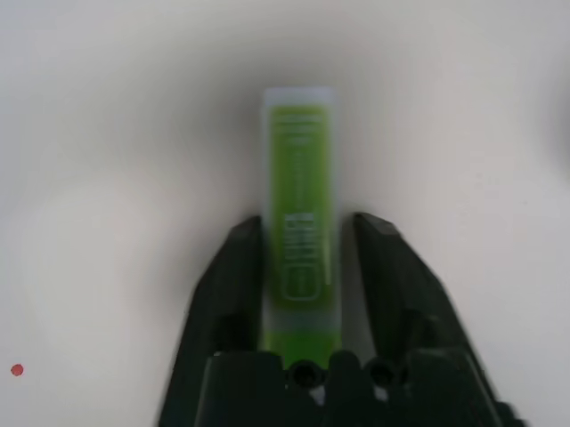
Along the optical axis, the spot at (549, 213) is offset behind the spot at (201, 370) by 4.4 cm.
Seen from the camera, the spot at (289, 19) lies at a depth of 11.6 cm.
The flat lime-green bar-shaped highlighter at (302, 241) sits 10.3 cm from the camera.
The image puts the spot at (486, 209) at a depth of 11.2 cm.
